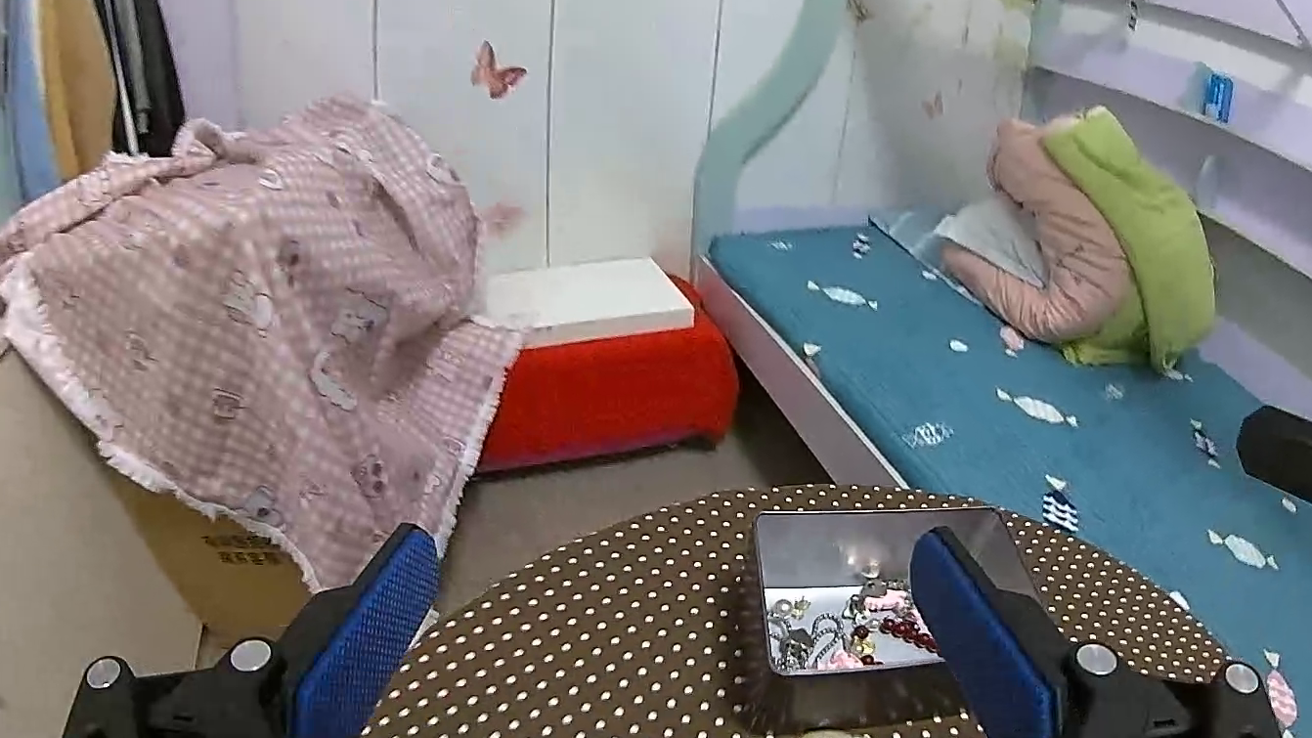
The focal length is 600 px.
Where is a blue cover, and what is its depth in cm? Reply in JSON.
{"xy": [996, 445], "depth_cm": 88.7}
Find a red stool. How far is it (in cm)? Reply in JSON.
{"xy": [633, 392], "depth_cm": 130.7}
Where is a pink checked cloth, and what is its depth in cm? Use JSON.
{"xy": [246, 309], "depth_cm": 54.9}
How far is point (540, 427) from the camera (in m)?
1.267
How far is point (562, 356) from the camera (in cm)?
121.0
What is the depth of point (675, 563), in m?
0.345
